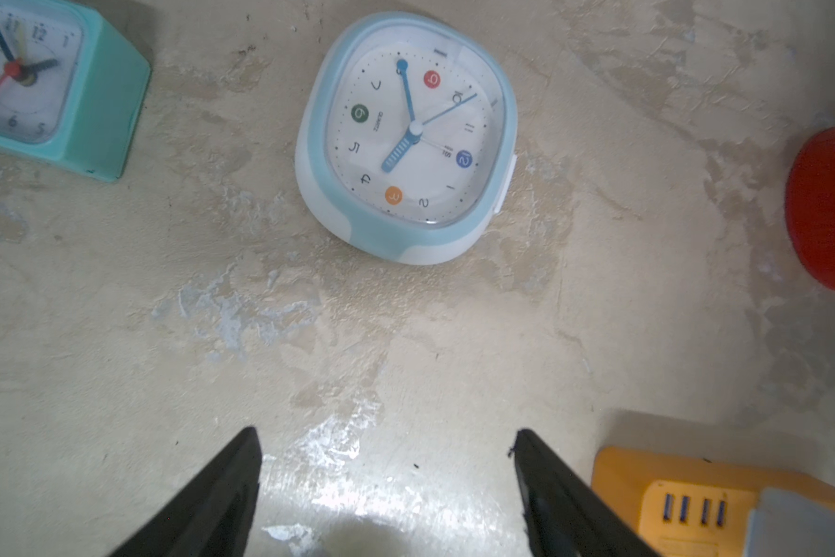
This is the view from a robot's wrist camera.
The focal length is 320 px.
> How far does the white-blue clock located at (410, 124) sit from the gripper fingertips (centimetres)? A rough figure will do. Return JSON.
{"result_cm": 12}
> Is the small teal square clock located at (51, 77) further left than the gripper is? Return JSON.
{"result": true}
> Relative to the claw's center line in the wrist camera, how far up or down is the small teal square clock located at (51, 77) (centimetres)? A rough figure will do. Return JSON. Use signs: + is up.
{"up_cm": 9}
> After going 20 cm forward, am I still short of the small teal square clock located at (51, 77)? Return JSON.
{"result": false}
